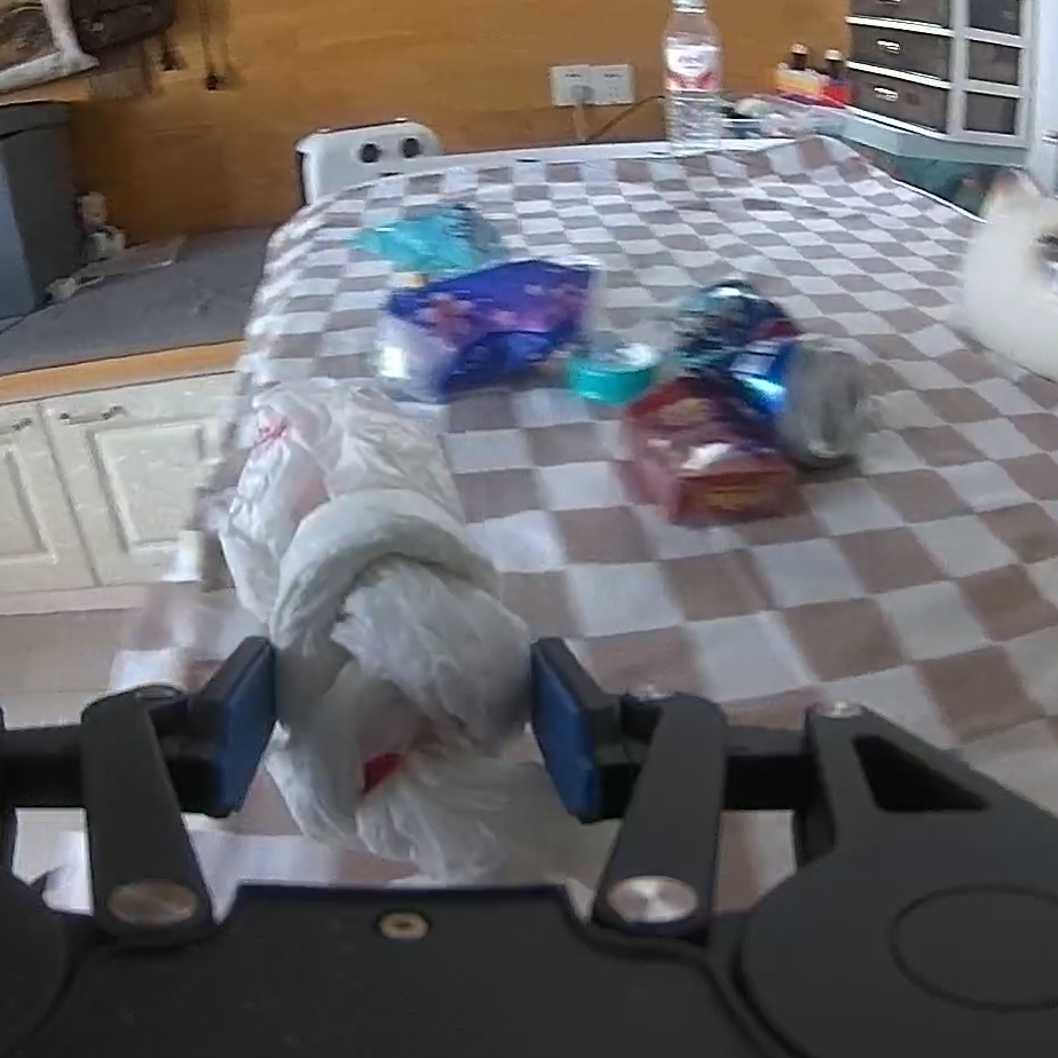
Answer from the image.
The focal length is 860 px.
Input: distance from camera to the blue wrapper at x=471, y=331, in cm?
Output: It's roughly 44.3 cm from the lens.
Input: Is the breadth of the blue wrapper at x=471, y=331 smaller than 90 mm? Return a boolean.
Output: true
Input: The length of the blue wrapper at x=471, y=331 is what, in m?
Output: That's around 0.114 m.
